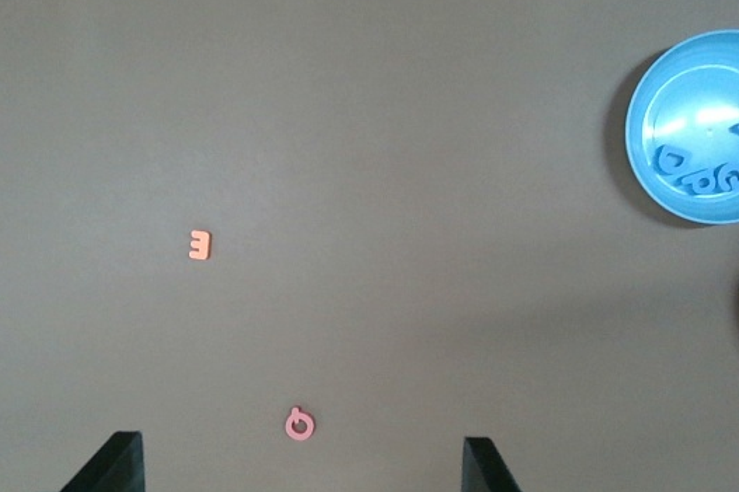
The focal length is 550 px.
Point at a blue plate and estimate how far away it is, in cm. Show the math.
Position in the image: (703, 117)
Edge pixels: (704, 34), (704, 222)
Size in pixels = 222 - 34 = 188 px
True size ≈ 19.4 cm
Distance = focal length × true size / size in pixels = 550 × 19.4 / 188 = 56.8 cm
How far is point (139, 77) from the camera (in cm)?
61.4
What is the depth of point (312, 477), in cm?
63.7
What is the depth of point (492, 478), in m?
0.124
